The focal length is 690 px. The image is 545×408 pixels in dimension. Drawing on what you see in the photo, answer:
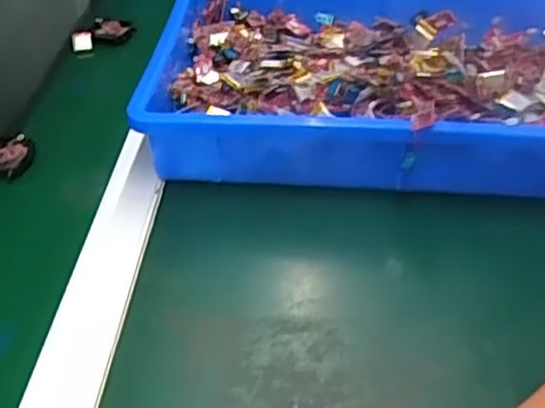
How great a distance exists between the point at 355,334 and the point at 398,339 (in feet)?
0.08

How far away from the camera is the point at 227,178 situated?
1.634 feet

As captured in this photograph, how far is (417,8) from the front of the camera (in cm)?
63.7

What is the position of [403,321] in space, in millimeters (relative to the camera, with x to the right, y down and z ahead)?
(77, 69, 415)

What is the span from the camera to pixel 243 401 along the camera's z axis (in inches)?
14.34

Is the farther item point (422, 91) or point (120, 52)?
point (120, 52)

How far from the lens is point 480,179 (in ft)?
1.56

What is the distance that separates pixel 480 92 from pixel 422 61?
0.157ft

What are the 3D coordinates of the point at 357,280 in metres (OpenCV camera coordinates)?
(0.052, 0.048, 0.438)

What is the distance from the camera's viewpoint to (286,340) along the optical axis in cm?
39.4

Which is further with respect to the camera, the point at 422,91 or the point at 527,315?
the point at 422,91

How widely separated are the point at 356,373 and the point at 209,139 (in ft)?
0.60

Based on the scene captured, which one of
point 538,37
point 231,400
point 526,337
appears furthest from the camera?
point 538,37

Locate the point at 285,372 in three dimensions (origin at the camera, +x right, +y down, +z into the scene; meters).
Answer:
(0.007, 0.091, 0.380)

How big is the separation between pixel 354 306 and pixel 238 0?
34.0 cm

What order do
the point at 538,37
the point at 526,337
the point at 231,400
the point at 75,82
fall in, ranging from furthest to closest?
the point at 75,82, the point at 538,37, the point at 526,337, the point at 231,400

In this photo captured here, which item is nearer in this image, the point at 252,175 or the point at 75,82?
the point at 252,175

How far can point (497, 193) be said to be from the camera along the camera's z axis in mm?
488

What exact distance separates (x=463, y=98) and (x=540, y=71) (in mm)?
100

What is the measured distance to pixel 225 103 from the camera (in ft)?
1.68

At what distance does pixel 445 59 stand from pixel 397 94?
5.9cm

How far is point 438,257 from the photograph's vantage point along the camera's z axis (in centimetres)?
46.5

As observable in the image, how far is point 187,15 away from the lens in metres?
0.63
